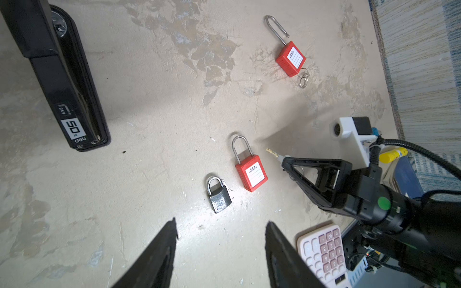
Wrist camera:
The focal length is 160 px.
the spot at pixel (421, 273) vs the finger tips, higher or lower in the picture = lower
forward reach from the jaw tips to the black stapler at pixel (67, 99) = 9.7 cm
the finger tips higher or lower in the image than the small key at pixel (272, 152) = lower
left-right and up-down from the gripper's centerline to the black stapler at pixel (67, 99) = left 14.8 cm and up 4.9 cm
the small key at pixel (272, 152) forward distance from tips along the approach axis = 19.3 cm
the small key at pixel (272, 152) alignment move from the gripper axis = right 9.7 cm and down 6.5 cm
